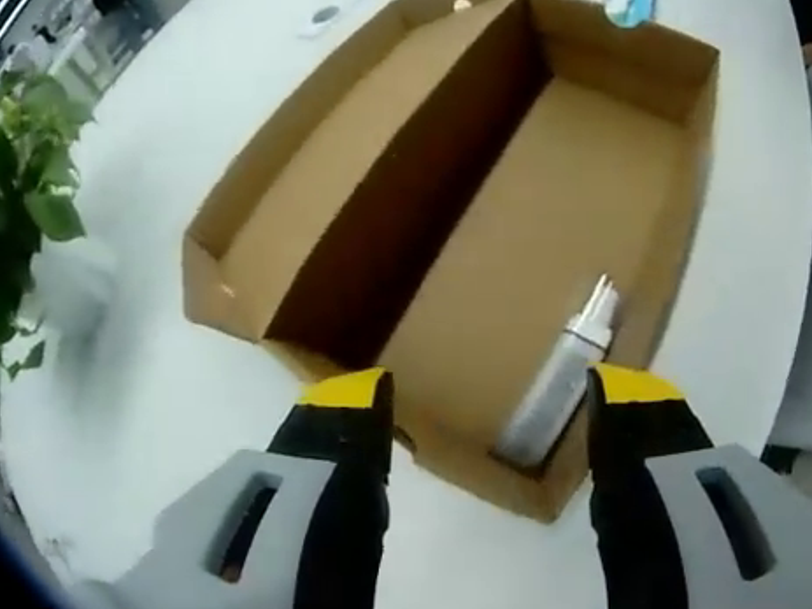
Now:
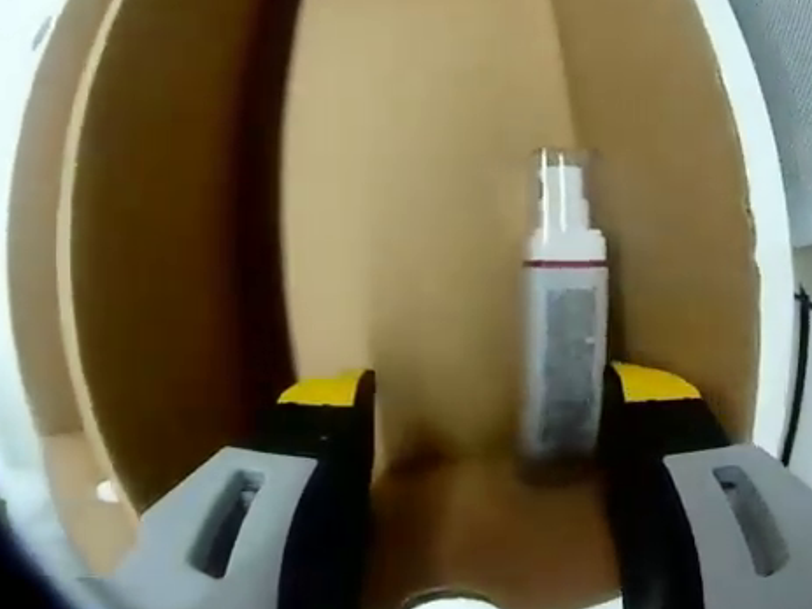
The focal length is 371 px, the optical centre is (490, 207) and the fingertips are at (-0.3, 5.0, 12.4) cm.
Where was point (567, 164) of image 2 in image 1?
[612, 288]
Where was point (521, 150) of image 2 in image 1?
[599, 272]
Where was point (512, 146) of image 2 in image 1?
[596, 266]
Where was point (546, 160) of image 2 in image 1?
[603, 281]
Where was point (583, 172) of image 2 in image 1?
[622, 299]
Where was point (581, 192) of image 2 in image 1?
[612, 307]
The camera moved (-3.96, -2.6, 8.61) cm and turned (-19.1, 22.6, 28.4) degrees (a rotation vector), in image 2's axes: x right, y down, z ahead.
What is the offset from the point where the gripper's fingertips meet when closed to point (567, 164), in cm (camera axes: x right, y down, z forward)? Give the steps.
Same point in image 1: (612, 288)
Lens distortion: too large to triangulate
Depth ≈ 13.4 cm
Right of the camera = (x - centre x) × depth / focal length = (567 - 490) × 13.4 / 371 = 2.8 cm
Down from the camera = (y - centre y) × depth / focal length = (164 - 207) × 13.4 / 371 = -1.6 cm
Offset = (right, down, depth) - fingertips = (2.8, -1.6, 13.4) - (-0.3, 5.0, 12.4) = (3.1, -6.6, 1.0) cm
Is that point where the fingertips would close? no
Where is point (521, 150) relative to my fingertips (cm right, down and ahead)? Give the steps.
Same point in image 1: (599, 272)
Lens distortion: too large to triangulate
Depth ≈ 15.2 cm
Right of the camera = (x - centre x) × depth / focal length = (521 - 490) × 15.2 / 371 = 1.3 cm
Down from the camera = (y - centre y) × depth / focal length = (150 - 207) × 15.2 / 371 = -2.3 cm
Offset = (right, down, depth) - fingertips = (1.3, -2.3, 15.2) - (-0.3, 5.0, 12.4) = (1.6, -7.3, 2.8) cm
Is that point where the fingertips would close? no
